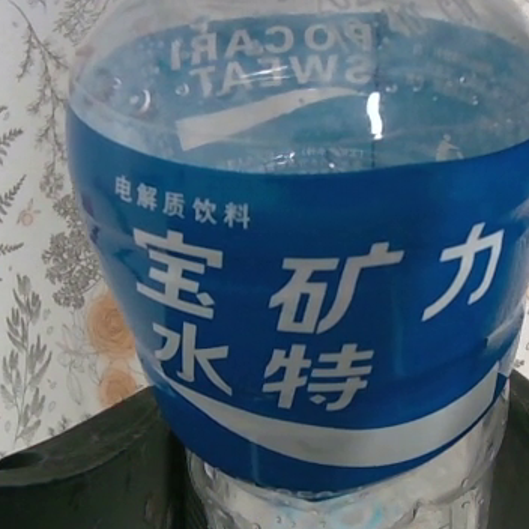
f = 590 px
What's the distance between the gripper's fingertips and the bottle at (x=322, y=262) (mm)? 95
